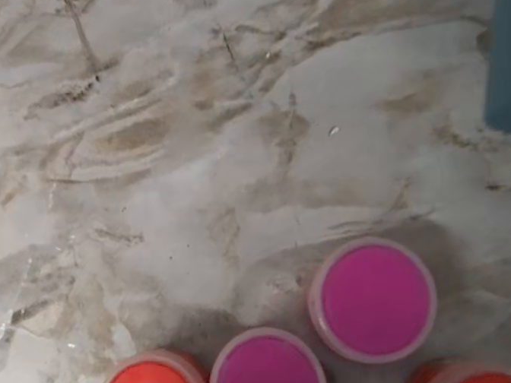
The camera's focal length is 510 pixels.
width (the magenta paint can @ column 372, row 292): 0.034 m.
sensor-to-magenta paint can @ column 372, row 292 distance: 0.145 m.
